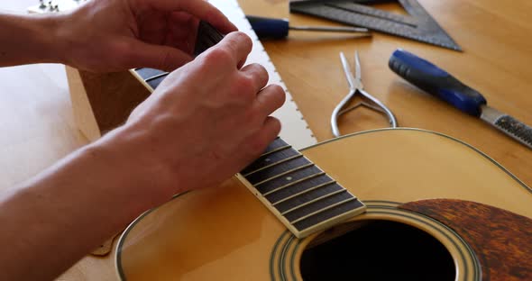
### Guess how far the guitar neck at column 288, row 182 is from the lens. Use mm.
826

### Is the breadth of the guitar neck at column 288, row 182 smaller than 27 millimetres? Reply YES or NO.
NO

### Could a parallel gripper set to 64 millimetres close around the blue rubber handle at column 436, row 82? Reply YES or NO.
YES

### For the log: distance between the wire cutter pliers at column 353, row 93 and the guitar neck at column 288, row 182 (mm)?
214

